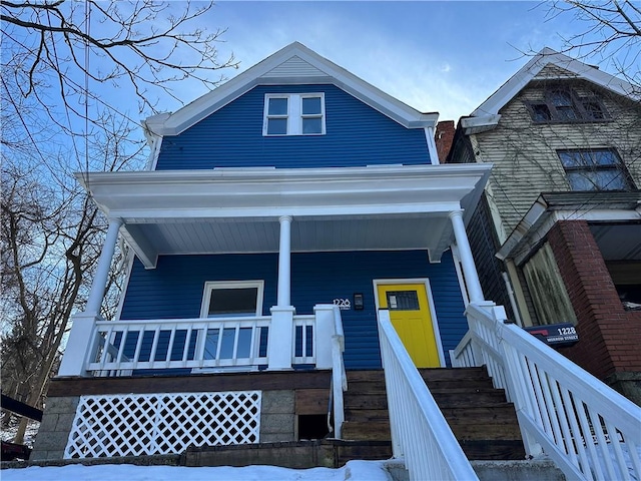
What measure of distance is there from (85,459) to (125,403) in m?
0.82

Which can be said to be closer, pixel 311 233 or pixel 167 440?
pixel 167 440

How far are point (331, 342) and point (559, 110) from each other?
28.7 ft

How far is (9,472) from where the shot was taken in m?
2.94

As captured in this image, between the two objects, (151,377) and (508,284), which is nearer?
(151,377)

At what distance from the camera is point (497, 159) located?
346 inches

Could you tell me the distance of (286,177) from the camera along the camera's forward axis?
5684 mm

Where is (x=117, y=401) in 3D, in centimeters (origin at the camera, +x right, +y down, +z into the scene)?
(-214, 170, 412)

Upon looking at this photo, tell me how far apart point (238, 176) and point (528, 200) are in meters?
6.14

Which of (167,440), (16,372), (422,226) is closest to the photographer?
(167,440)

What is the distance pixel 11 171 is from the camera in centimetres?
949

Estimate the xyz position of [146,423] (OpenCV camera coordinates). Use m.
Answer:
(-1.79, 1.88, 4.03)

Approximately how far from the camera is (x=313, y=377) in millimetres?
4145

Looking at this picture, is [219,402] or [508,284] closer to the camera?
[219,402]

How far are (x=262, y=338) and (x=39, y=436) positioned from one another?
10.3 ft

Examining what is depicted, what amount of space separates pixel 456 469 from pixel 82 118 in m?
4.42

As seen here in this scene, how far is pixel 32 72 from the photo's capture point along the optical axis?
398 centimetres

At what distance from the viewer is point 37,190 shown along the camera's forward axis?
425 inches

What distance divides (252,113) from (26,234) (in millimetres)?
7861

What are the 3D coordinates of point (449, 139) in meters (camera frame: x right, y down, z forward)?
(3.52, -2.76, 10.70)

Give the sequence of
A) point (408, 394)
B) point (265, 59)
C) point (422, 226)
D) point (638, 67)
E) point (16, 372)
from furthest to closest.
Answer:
point (16, 372) → point (265, 59) → point (422, 226) → point (638, 67) → point (408, 394)

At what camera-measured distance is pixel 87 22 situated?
3.77 m

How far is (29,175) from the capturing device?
1012 cm
